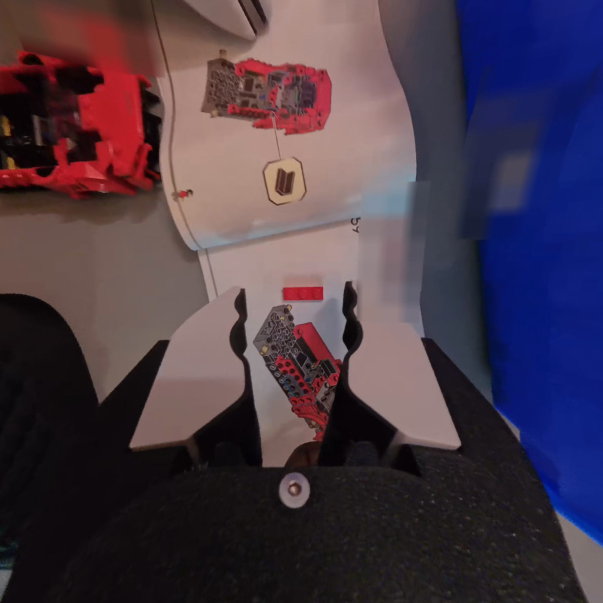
The camera is separated from the spot at pixel x=26, y=308 by 164 millimeters.
The camera sees the spot at pixel x=528, y=275 at a depth of 112 millimeters.
Between the spot at pixel x=342, y=429 and the spot at pixel x=490, y=315, the one lying at greater depth is the spot at pixel x=490, y=315.
The distance between the lens and the spot at pixel x=139, y=243 is 168 millimeters.
The spot at pixel x=239, y=155 has a depth from the camera of 138 millimeters.
The camera sees the spot at pixel x=0, y=270 at a depth of 174 millimeters.
A string stretched from the spot at pixel x=139, y=243 to the spot at pixel x=528, y=275 would measure 207 millimeters.
Going straight from the spot at pixel x=490, y=315 to the spot at pixel x=342, y=429 covers 120 millimeters.
